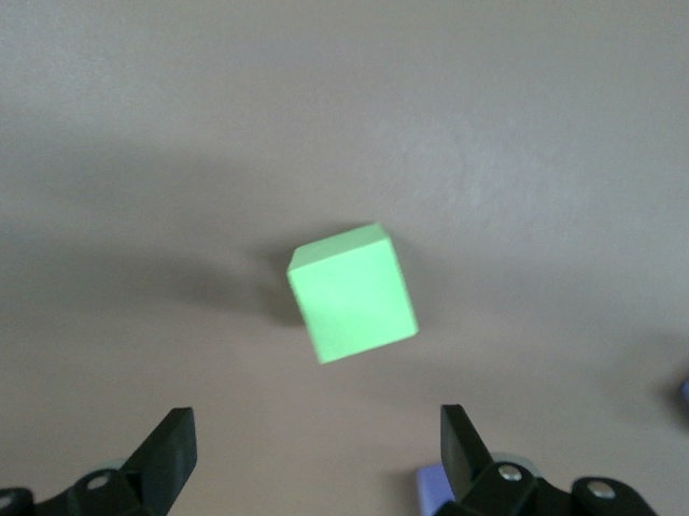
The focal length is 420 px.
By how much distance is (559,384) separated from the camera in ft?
1.064

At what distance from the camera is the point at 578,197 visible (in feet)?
0.956

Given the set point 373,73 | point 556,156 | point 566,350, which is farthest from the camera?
point 566,350

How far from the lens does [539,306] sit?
0.308 meters

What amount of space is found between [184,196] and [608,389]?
352 mm

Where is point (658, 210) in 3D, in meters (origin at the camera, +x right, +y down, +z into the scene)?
(0.225, -0.036, 0.299)

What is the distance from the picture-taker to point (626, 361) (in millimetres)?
325

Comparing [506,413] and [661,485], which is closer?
[506,413]

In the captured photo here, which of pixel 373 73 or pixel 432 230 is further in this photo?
pixel 432 230

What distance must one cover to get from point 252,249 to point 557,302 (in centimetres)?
22.5

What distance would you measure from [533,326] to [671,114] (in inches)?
6.84

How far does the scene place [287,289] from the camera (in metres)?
0.290

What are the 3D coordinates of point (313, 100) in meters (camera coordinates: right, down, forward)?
(-0.021, -0.101, 0.264)

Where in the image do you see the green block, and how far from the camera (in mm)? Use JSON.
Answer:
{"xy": [351, 294], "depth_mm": 230}

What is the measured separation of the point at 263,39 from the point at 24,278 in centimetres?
22.2

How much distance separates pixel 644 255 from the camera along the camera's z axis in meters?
0.306

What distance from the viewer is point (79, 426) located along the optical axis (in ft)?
0.986

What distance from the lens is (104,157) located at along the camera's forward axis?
262mm
